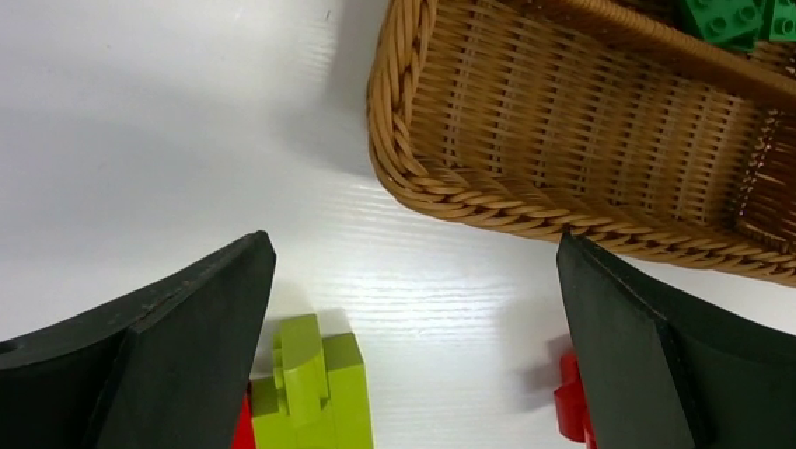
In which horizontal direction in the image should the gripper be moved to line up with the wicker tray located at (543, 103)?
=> right
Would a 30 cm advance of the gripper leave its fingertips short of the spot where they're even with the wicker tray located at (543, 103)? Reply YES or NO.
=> NO
